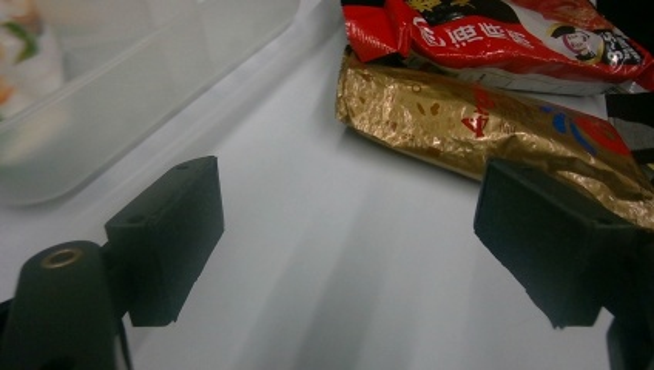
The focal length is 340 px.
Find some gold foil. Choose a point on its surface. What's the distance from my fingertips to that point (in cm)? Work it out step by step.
Where the fingertips would meet: at (356, 191), depth ≈ 11.2 cm
Gold foil: at (452, 122), depth ≈ 17.7 cm
Ahead = object depth - fingertip depth = 17.7 - 11.2 = 6.5 cm
Right of the fingertips ≈ 5.7 cm
Down from the fingertips ≈ -3.5 cm
Straight-line distance = sqrt(ahead^2 + right^2 + down^2) = sqrt(6.5^2 + 5.7^2 + (-3.5)^2) = 9.3 cm
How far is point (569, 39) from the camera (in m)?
0.228
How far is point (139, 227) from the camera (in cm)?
6.7
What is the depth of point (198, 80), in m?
0.179
